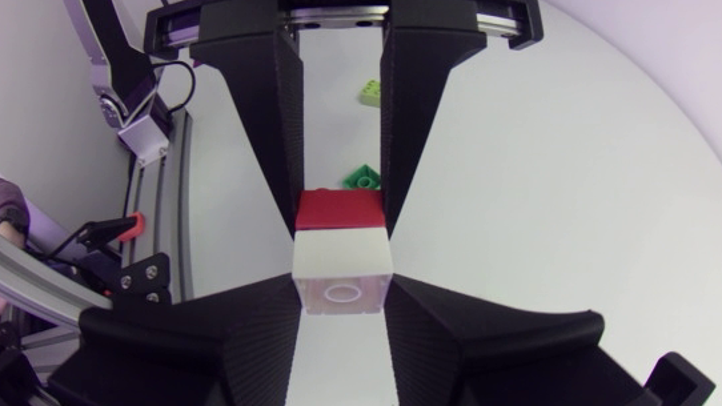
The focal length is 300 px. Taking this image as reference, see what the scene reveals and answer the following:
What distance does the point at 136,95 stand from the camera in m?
0.293

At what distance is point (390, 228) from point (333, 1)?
89 millimetres

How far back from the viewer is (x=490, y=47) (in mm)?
434

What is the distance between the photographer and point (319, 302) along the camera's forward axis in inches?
4.32

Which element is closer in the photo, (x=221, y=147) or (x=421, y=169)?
(x=421, y=169)

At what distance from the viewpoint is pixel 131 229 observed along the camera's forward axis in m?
0.267

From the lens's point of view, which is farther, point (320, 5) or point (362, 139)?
point (362, 139)

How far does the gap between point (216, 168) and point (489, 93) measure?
14.95 inches

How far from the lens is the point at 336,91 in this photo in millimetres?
412

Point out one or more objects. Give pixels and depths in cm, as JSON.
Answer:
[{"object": "joined white brick", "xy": [341, 270], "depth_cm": 10.2}]

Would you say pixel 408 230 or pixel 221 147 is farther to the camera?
pixel 221 147

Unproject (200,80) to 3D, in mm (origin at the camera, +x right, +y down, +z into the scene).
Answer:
(-321, -247, 514)

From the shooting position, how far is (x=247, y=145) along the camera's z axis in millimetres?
378

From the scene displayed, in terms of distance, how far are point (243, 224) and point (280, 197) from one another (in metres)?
0.227

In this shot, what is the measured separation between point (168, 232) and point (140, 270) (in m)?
0.053

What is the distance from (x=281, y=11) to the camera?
0.283 feet

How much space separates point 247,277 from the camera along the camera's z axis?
27.6 centimetres

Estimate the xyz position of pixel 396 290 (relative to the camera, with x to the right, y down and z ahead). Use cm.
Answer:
(1.1, 2.8, 9.3)
